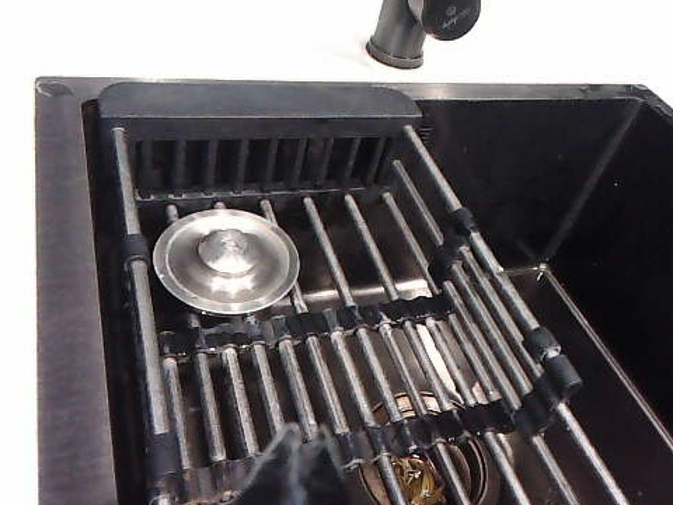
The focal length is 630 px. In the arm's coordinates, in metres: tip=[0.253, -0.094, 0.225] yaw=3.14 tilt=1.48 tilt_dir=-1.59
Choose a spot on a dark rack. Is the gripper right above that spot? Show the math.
Dark rack: at (327, 352)
Spot straight below the gripper: below the picture
Gap right in the picture: about 0.019 m
Gap up in the picture: about 0.201 m
Picture right, in the arm's axes = (cos(yaw), sin(yaw)) = (cos(3.14), sin(3.14)) = (-1.000, 0.002)
Picture up, in the arm's axes = (-sin(yaw), cos(yaw)) = (-0.002, -1.000)
Move = gap right * picture right + gap up * picture up = 0.019 * (-1.000, 0.002) + 0.201 * (-0.002, -1.000) = (-0.019, -0.201) m
New position = tip + move = (0.253, -0.094) + (-0.019, -0.201) = (0.234, -0.295) m
Length of the move = sqrt((-0.019)^2 + (-0.201)^2) = 0.202 m
Lined up (within 0.02 m)? 0.202 >= 0.02, so no
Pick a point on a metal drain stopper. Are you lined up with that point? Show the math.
Metal drain stopper: at (225, 258)
Spot straight below the gripper: below the picture
Gap right in the picture: about -0.049 m
Gap up in the picture: about 0.234 m
Picture right, in the arm's axes = (cos(yaw), sin(yaw)) = (cos(3.14), sin(3.14)) = (-1.000, 0.002)
Picture up, in the arm's axes = (-sin(yaw), cos(yaw)) = (-0.002, -1.000)
Move = gap right * picture right + gap up * picture up = -0.049 * (-1.000, 0.002) + 0.234 * (-0.002, -1.000) = (0.049, -0.234) m
New position = tip + move = (0.253, -0.094) + (0.049, -0.234) = (0.302, -0.328) m
Length of the move = sqrt(0.049^2 + (-0.234)^2) = 0.239 m
Lined up (within 0.02 m)? 0.239 >= 0.02, so no
